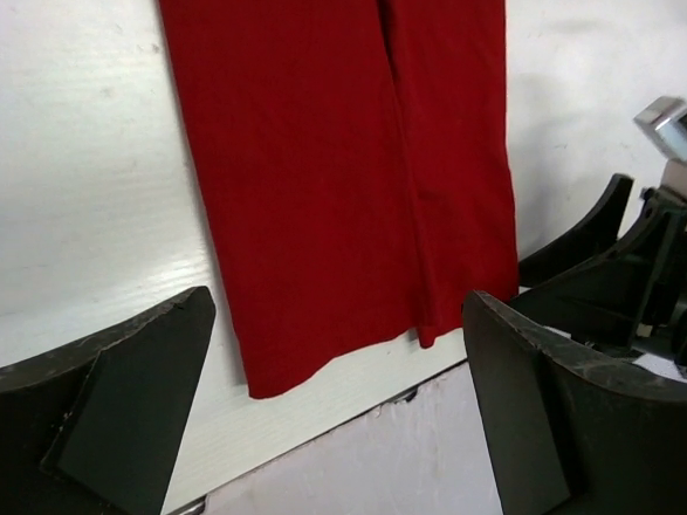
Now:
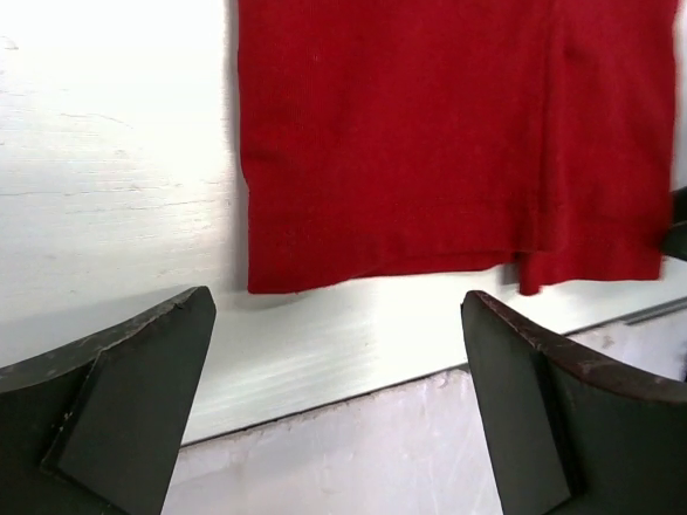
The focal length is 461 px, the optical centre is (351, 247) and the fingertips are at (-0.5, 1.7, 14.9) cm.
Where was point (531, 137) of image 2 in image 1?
[411, 256]
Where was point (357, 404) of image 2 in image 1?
[321, 440]
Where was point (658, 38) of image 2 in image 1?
[491, 160]
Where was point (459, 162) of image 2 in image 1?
[368, 283]
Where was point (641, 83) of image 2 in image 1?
[483, 193]
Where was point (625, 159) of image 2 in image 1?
[480, 245]
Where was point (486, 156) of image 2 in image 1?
[385, 274]
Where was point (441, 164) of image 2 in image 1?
[357, 288]
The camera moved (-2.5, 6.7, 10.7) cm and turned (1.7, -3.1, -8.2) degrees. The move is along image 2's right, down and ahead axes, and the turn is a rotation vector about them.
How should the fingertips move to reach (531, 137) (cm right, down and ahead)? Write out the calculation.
Match in image 1: (411, 256)
Lens distortion: small
With the camera's turn undone = (411, 256) rotated by (-1.7, 3.1, 8.2) degrees = (434, 280)
Disparity in y = 280 − 137 = 143 px
Pixels from centre = 280 − 247 = 33 px
Depth = (focal length × move down − pixels from centre × move ahead) / disparity = (461 × 6.7 − 33 × 10.7) / 143 = (3088.7 − 353.1) / 143 = 2735.6 / 143 = 19.1 cm
Right of the camera = (x − centre x) × depth / focal length = (531 − 351) × 19.1 / 461 = 7.5 cm
Down from the camera = (y − centre y) × depth / focal length = (137 − 247) × 19.1 / 461 = -4.6 cm
Offset = (right, down, depth) − fingertips = (7.5, -4.6, 19.1) − (-0.5, 1.7, 14.9) = (8.0, -6.3, 4.2) cm
Would the fingertips close on that exact spot? no
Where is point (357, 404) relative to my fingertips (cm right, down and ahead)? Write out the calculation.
Match in image 1: (321, 440)
Lens distortion: small
With the camera's turn undone = (321, 440) rotated by (-1.7, 3.1, 8.2) degrees = (317, 451)
Disparity in y = 451 − 404 = 47 px
Pixels from centre = 451 − 247 = 204 px
Depth = (focal length × move down − pixels from centre × move ahead) / disparity = (461 × 6.7 − 204 × 10.7) / 47 = (3088.7 − 2182.8) / 47 = 905.9 / 47 = 19.3 cm
Right of the camera = (x − centre x) × depth / focal length = (357 − 351) × 19.3 / 461 = 0.3 cm
Down from the camera = (y − centre y) × depth / focal length = (404 − 247) × 19.3 / 461 = 6.6 cm
Offset = (right, down, depth) − fingertips = (0.3, 6.6, 19.3) − (-0.5, 1.7, 14.9) = (0.8, 4.9, 4.4) cm
Would the fingertips close on that exact spot? no
